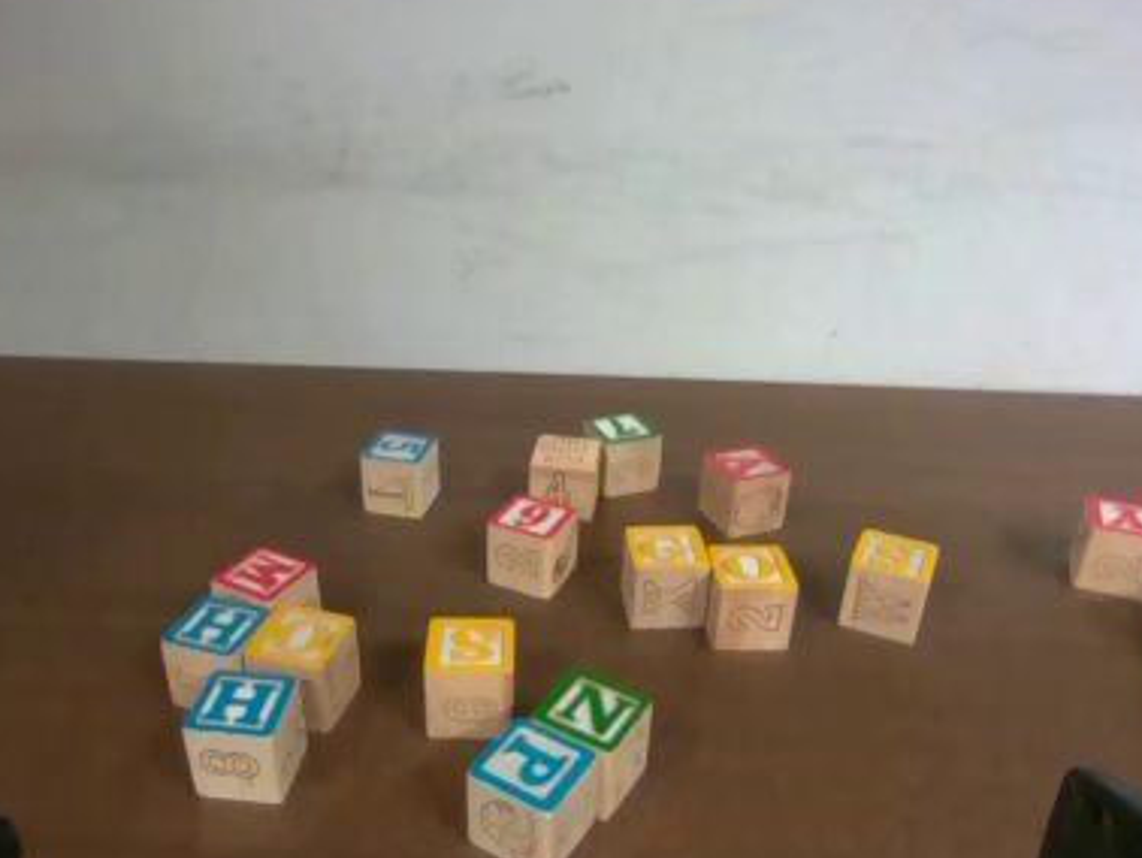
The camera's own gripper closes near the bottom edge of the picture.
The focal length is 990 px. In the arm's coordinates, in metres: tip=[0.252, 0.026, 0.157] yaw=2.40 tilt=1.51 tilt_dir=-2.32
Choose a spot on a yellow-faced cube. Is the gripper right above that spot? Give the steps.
Yellow-faced cube: at (892, 569)
Going straight down, the gripper lands: below the image
Gap right in the image ≈ 0.156 m
Gap up in the image ≈ 0.256 m
Image right, in the arm's axes = (cos(yaw), sin(yaw)) = (cos(2.40), sin(2.40)) = (-0.737, 0.675)
Image up, in the arm's axes = (-sin(yaw), cos(yaw)) = (-0.675, -0.737)
Move = gap right · image right + gap up · image up = 0.156 · (-0.737, 0.675) + 0.256 · (-0.675, -0.737) = (-0.288, -0.083) m
New position = tip + move = (0.252, 0.026) + (-0.288, -0.083) = (-0.036, -0.057) m
Distance to move = √((-0.288)² + (-0.083)²) = 0.300 m
Lined up (within 0.02 m)? 0.300 ≥ 0.02, so no
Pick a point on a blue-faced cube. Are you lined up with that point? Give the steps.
Blue-faced cube: at (530, 783)
Going straight down, the gripper lands: below the image
Gap right in the image ≈ 0.010 m
Gap up in the image ≈ 0.143 m
Image right, in the arm's axes = (cos(yaw), sin(yaw)) = (cos(2.40), sin(2.40)) = (-0.737, 0.675)
Image up, in the arm's axes = (-sin(yaw), cos(yaw)) = (-0.675, -0.737)
Move = gap right · image right + gap up · image up = 0.010 · (-0.737, 0.675) + 0.143 · (-0.675, -0.737) = (-0.104, -0.099) m
New position = tip + move = (0.252, 0.026) + (-0.104, -0.099) = (0.148, -0.073) m
Distance to move = √((-0.104)² + (-0.099)²) = 0.144 m
Lined up (within 0.02 m)? 0.144 ≥ 0.02, so no
